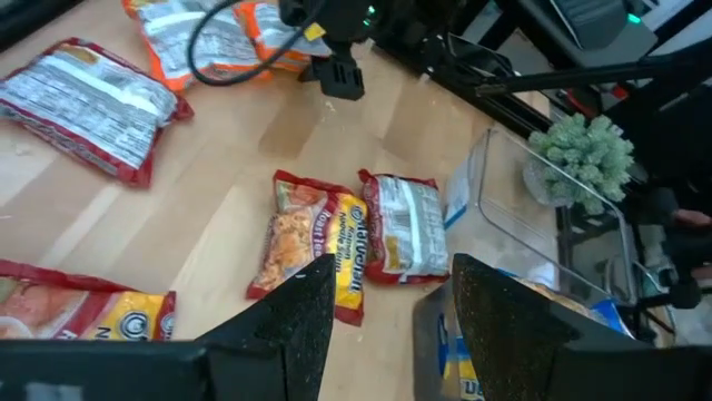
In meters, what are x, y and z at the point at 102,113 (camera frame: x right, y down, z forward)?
(-0.233, -0.083, 0.324)

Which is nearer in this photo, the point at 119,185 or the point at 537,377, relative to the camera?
the point at 537,377

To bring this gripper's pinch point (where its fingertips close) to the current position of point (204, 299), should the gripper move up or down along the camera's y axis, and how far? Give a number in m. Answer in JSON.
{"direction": "down", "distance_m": 0.065}

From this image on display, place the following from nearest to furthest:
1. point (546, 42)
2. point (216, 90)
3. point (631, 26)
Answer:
point (216, 90)
point (546, 42)
point (631, 26)

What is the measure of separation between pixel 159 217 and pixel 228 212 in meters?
0.062

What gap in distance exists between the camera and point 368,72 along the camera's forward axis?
0.563 m

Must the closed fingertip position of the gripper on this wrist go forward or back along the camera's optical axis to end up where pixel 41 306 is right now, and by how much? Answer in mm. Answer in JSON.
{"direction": "forward", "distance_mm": 133}

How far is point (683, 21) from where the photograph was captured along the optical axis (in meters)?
2.276

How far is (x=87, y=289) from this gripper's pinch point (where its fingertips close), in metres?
0.265

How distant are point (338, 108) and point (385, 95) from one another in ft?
0.318

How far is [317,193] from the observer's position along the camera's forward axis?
386 millimetres

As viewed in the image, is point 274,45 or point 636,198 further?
point 636,198

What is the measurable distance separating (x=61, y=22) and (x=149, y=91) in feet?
0.447

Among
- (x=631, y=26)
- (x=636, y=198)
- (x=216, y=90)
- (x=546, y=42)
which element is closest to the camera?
(x=216, y=90)

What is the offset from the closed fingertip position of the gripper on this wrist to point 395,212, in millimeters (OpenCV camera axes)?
(31, -10, 295)

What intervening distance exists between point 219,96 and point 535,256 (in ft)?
1.306

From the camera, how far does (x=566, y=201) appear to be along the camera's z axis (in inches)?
21.26

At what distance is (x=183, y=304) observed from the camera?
1.015ft

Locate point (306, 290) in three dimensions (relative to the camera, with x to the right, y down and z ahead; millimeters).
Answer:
(-11, 19, 79)

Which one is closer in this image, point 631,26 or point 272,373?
point 272,373

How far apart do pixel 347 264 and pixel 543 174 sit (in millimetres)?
348

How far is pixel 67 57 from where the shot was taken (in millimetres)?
332

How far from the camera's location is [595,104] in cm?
269.2

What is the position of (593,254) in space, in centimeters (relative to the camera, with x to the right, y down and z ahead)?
(33.9, 7.3, 51.7)

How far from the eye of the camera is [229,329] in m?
0.062

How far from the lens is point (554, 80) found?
579mm

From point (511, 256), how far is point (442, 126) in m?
0.265
